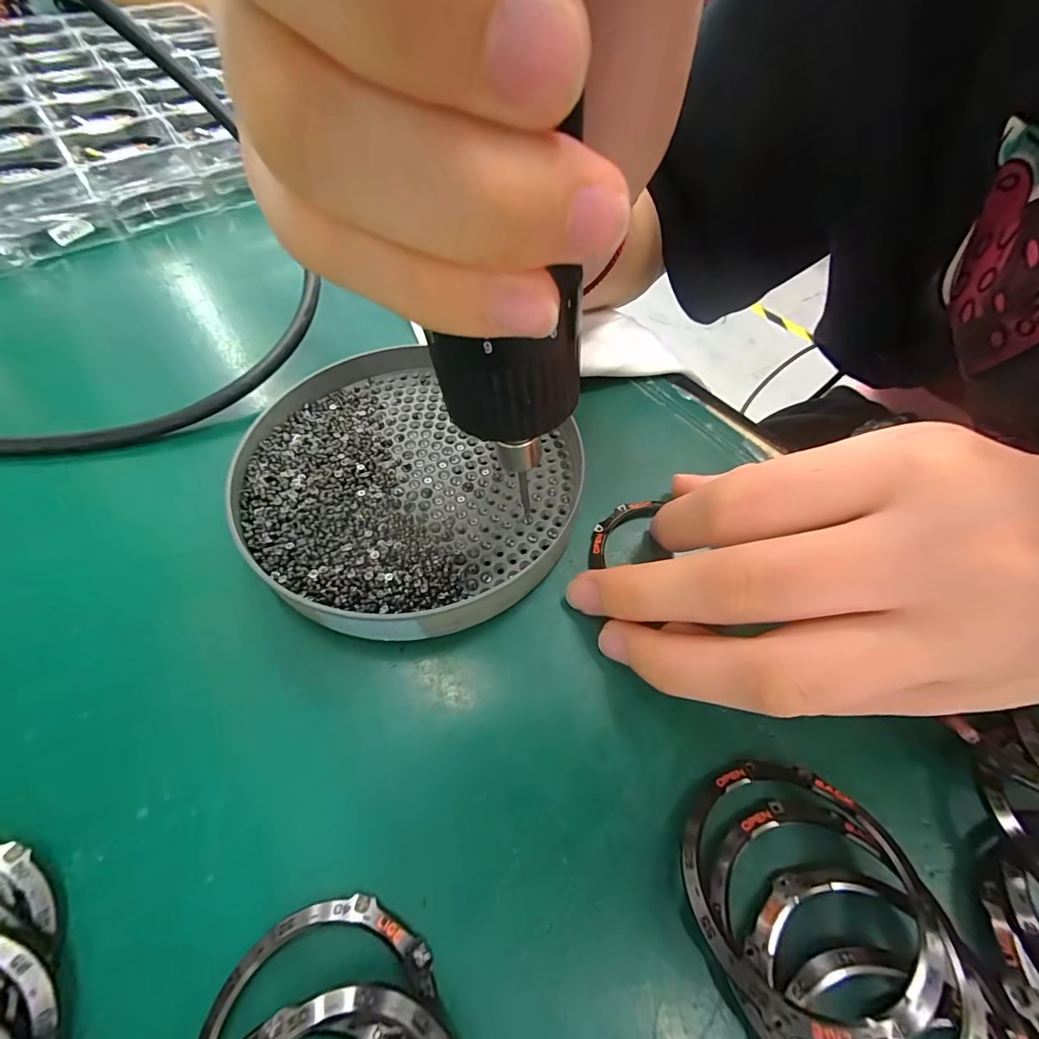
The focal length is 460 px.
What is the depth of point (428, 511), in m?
0.15
